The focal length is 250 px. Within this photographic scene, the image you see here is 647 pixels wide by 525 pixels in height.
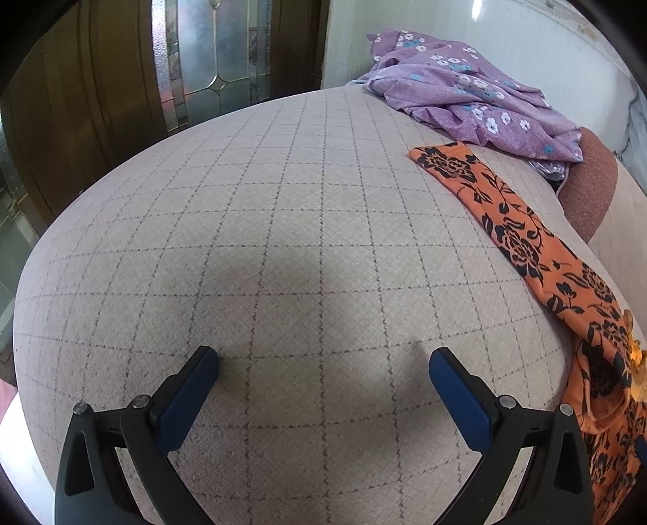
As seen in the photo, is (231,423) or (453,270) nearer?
(231,423)

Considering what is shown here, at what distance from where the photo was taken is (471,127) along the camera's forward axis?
28.7 centimetres

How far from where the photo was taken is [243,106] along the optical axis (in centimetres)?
60.1

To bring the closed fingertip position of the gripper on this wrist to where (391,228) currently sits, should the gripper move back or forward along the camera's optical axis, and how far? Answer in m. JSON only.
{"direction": "forward", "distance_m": 0.045}

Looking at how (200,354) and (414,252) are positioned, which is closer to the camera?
(200,354)

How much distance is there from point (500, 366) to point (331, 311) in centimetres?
11.2

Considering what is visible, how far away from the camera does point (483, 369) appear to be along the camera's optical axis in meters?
0.118

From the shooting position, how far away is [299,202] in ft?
0.603

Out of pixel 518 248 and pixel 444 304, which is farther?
pixel 518 248

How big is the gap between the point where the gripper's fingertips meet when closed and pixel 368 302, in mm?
36

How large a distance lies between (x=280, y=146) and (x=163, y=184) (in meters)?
0.123

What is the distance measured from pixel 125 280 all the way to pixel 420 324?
0.641 feet

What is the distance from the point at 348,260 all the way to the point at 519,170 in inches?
15.75

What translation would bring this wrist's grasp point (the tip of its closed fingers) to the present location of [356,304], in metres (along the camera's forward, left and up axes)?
(0.009, -0.020, 0.020)

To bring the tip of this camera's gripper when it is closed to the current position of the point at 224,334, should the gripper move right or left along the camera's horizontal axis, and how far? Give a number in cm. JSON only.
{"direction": "left", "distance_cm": 5.1}

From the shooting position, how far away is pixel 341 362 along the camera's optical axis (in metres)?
0.120

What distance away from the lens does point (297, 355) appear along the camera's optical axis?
0.120 m

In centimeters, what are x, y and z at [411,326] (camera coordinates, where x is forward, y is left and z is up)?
(13.4, -5.1, -2.8)

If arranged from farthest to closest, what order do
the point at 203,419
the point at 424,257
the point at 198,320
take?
1. the point at 424,257
2. the point at 198,320
3. the point at 203,419

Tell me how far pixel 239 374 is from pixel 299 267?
0.236 ft

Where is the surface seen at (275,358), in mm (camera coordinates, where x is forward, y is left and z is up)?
(118, 24, -40)

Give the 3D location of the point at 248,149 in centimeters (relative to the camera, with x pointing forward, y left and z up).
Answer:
(22.4, 7.7, 13.2)

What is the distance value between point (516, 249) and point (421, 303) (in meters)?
0.136

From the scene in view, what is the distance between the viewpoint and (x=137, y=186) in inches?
7.34

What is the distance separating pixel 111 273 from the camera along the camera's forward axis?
0.134 meters

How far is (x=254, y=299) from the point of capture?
13.5 cm

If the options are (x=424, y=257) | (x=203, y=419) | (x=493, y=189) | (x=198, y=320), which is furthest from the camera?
(x=493, y=189)
